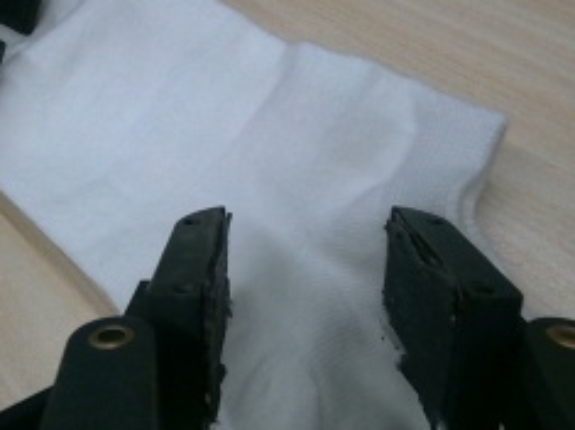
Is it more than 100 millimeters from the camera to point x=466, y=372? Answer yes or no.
no
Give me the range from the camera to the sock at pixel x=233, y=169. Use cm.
11.9 centimeters
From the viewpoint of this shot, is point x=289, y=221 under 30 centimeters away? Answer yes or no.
yes
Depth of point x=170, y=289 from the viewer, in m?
0.069 meters
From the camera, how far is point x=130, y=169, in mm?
130 millimeters
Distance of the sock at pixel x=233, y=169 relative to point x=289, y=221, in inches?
0.9 inches
